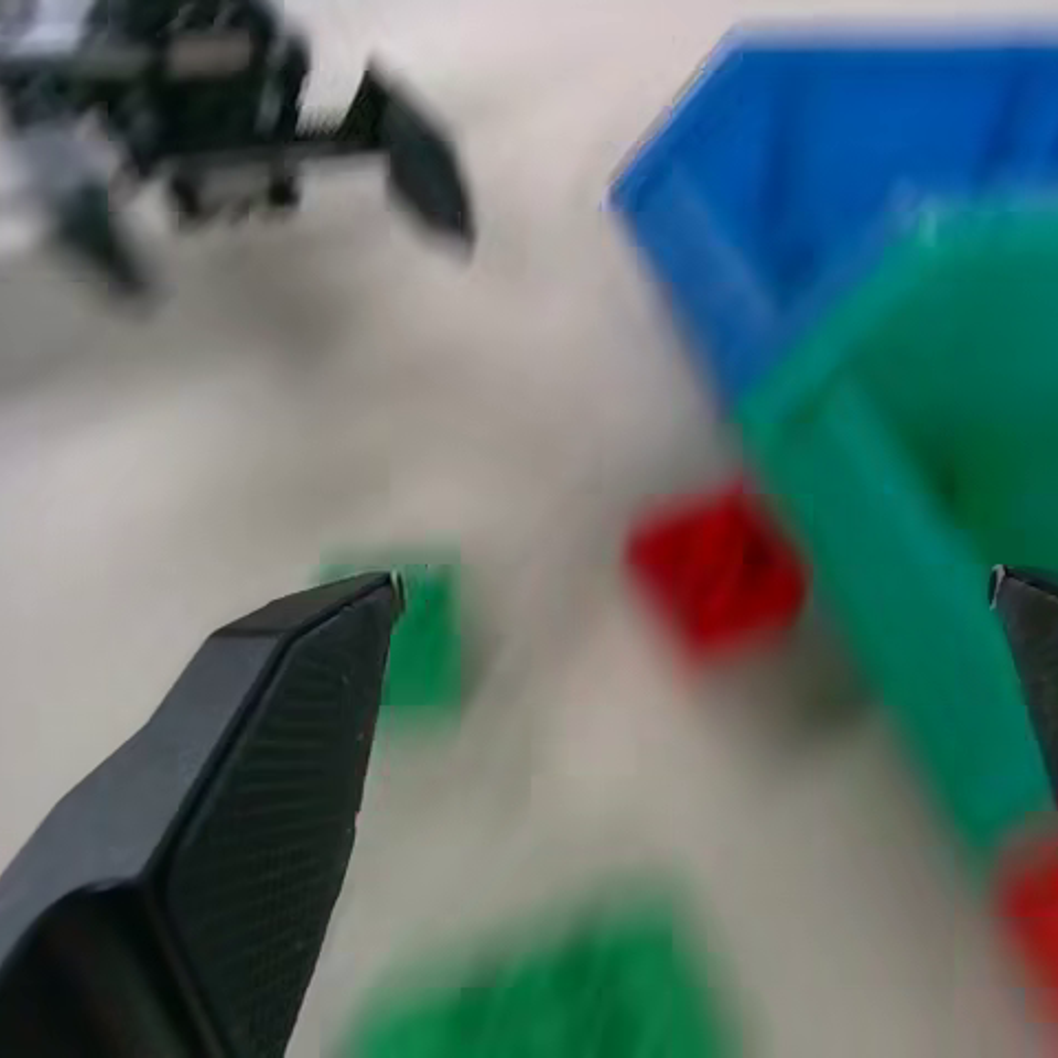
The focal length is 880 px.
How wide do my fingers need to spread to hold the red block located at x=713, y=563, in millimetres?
around 36 millimetres

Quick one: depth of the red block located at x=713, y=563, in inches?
around 8.5 inches

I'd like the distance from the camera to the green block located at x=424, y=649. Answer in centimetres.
around 20.0 centimetres

